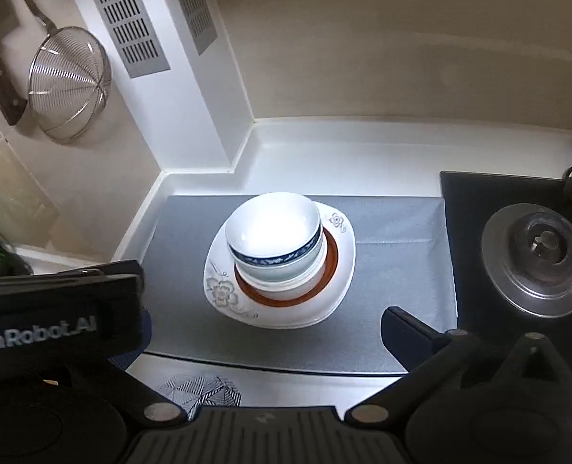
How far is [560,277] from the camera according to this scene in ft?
1.29

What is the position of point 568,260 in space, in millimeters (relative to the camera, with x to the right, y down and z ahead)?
(411, 43, 393)

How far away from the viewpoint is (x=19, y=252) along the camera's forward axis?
1.981 ft

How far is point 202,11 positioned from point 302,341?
512 mm

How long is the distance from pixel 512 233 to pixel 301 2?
0.49m

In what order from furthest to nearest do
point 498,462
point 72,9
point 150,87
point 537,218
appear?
point 150,87 → point 537,218 → point 72,9 → point 498,462

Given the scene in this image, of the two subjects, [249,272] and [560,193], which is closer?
[249,272]

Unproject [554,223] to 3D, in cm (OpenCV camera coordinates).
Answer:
(41.2, -1.0, 43.2)

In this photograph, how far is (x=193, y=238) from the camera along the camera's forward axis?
58.9 cm

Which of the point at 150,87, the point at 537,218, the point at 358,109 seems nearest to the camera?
the point at 537,218

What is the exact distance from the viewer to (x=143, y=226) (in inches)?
23.35

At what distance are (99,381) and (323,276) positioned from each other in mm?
417

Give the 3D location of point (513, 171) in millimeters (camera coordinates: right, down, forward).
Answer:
(422, -109, 555)

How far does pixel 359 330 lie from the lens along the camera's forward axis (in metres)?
0.45

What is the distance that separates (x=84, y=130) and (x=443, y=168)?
593 millimetres

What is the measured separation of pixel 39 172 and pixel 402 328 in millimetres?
459

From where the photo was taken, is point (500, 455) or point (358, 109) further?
point (358, 109)

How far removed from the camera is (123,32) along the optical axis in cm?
42.1

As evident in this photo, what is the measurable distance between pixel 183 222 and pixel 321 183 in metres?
0.25

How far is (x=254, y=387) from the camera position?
0.42 metres

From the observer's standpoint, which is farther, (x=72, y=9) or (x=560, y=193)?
(x=560, y=193)

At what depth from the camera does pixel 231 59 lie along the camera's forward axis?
57.9 cm

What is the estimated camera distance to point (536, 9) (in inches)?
14.76
